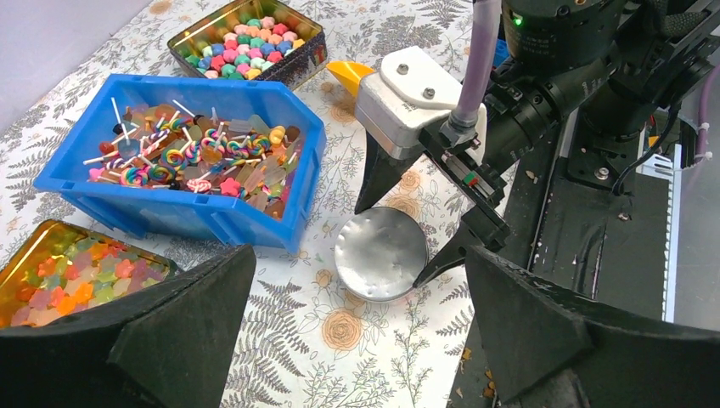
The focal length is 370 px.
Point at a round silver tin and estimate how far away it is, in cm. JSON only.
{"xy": [380, 253], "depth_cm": 32.4}
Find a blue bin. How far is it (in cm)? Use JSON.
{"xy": [195, 212], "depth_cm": 32.0}
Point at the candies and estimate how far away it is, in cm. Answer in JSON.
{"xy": [199, 157], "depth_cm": 41.4}
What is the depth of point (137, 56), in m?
0.60
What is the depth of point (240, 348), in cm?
35.8
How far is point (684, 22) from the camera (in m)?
0.29
